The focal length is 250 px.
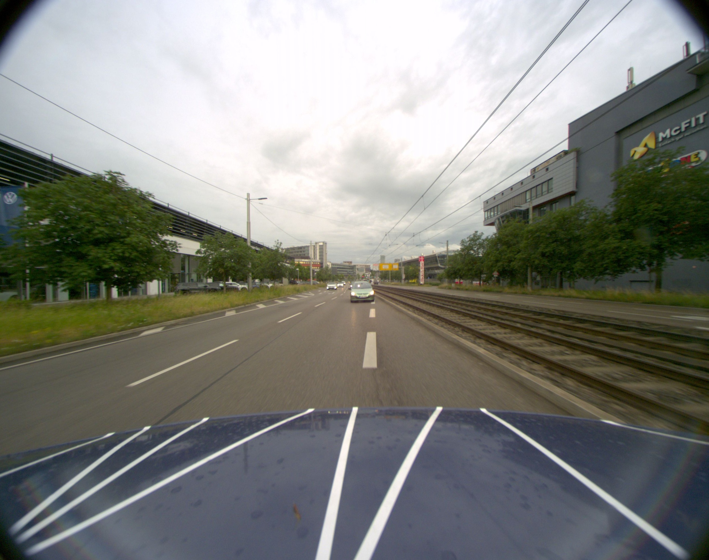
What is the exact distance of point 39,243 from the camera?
10.5m

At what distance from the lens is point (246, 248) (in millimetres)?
22106

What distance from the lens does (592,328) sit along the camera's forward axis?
326 inches

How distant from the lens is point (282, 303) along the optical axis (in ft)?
67.0

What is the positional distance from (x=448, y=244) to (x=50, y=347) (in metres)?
62.7

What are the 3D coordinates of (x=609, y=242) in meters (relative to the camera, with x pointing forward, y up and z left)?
(18.87, 3.06, -19.20)

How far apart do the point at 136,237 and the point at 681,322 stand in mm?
23550

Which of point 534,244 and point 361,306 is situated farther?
point 534,244

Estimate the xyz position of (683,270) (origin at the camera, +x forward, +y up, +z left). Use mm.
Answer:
(25799, 1230, -33980)

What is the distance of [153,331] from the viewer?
938 centimetres

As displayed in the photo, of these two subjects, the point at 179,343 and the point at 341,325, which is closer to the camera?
the point at 179,343

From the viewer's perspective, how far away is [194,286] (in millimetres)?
28848

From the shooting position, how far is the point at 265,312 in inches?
566

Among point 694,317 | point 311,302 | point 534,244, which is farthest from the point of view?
point 534,244

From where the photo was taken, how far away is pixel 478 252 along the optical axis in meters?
43.7

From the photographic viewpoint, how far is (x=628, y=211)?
60.0 feet

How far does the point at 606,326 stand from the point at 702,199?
63.3 feet

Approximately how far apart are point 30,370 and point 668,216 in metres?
31.6

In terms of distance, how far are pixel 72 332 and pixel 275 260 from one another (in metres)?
23.9

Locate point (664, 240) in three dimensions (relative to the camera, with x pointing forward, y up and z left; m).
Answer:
(17.05, 2.91, -21.15)

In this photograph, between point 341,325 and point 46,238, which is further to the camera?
point 46,238

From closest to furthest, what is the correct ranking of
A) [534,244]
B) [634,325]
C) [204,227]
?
1. [634,325]
2. [534,244]
3. [204,227]

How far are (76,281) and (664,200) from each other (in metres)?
34.7
